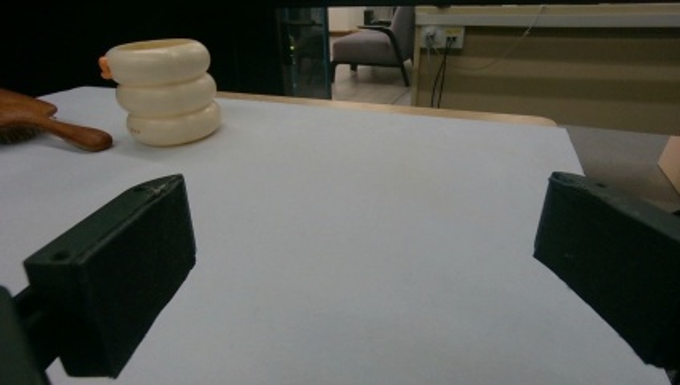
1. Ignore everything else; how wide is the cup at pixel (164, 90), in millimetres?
100 mm
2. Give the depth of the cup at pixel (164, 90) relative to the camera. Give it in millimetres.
Around 350 mm.
